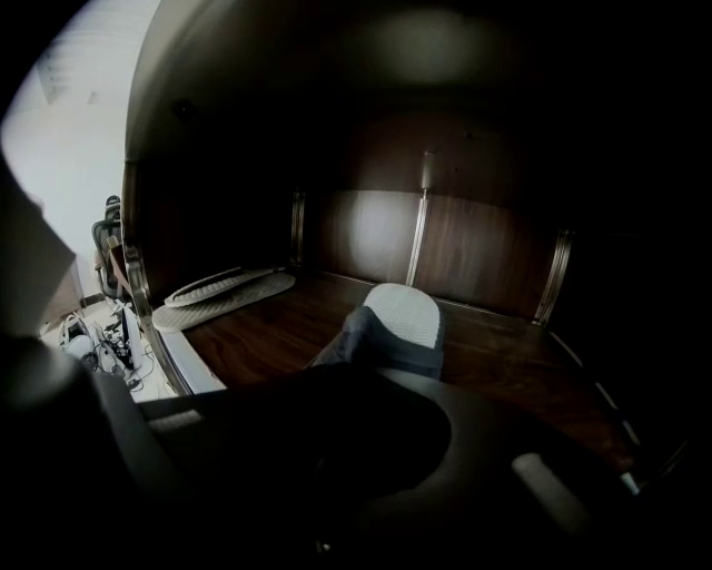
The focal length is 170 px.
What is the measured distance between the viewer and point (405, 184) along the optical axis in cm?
32.0

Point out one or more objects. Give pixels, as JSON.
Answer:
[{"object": "slipper", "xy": [399, 322]}]

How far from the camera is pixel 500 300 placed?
1.067 feet

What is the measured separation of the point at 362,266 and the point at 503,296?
36.4cm

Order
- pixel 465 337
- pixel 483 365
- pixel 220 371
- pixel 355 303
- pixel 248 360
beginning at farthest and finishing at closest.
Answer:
pixel 355 303, pixel 465 337, pixel 483 365, pixel 248 360, pixel 220 371

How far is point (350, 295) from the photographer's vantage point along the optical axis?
0.334 meters

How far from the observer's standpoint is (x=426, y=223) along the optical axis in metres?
0.355

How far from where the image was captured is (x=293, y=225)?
0.497 m

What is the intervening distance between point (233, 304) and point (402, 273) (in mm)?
359

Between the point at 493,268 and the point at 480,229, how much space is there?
94 millimetres

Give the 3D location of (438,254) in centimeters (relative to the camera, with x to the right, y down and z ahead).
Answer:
(20.0, -6.4, 36.2)

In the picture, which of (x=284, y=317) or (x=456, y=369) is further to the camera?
(x=284, y=317)

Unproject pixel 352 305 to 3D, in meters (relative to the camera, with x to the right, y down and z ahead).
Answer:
(-0.001, 0.042, 0.292)

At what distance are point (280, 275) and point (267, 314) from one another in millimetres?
147

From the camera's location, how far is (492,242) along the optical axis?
307mm

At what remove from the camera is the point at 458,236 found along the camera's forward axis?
335 millimetres

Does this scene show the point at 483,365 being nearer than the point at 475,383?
No

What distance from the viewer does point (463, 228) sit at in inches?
12.86
